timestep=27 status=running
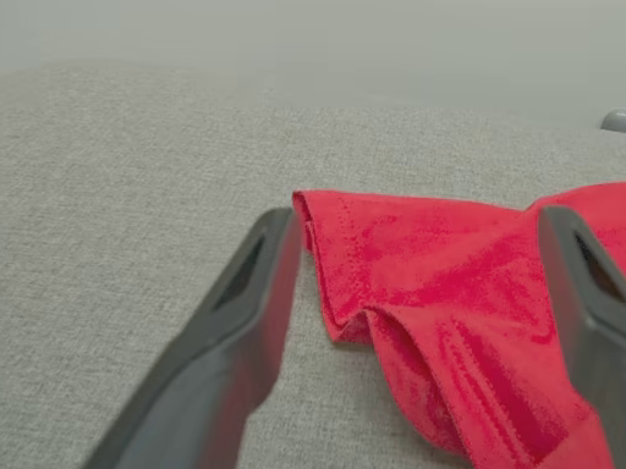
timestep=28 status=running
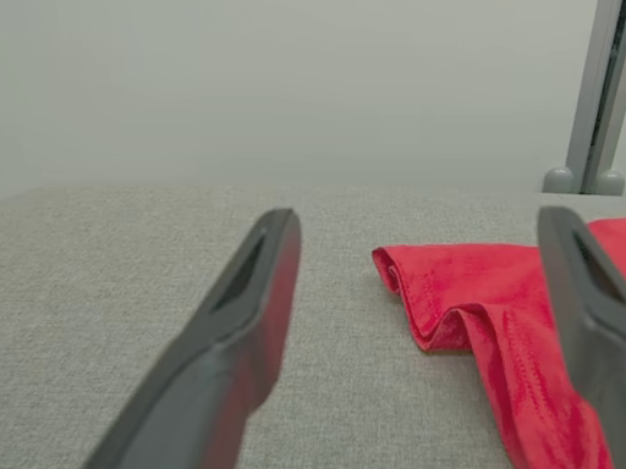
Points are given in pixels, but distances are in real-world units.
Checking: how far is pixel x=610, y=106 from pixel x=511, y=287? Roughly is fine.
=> ~539 millimetres
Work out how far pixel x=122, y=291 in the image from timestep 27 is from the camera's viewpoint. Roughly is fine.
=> ~248 millimetres
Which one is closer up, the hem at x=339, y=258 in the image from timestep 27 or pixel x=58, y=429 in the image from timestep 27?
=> pixel x=58, y=429 in the image from timestep 27
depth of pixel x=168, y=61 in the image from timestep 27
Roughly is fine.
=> ~780 millimetres
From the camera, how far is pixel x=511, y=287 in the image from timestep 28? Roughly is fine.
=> ~289 millimetres
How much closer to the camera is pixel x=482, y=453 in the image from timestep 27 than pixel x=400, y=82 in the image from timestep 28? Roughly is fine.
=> 557 millimetres
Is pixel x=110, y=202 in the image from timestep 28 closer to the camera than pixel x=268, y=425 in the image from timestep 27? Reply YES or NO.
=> NO
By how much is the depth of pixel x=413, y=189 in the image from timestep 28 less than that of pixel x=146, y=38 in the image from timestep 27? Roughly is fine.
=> 304 millimetres
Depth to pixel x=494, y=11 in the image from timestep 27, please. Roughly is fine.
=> ~644 millimetres
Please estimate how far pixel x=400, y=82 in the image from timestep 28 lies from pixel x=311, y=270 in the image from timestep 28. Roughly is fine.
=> ~436 millimetres
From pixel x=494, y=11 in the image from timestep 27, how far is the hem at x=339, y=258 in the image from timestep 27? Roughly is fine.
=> ~515 millimetres
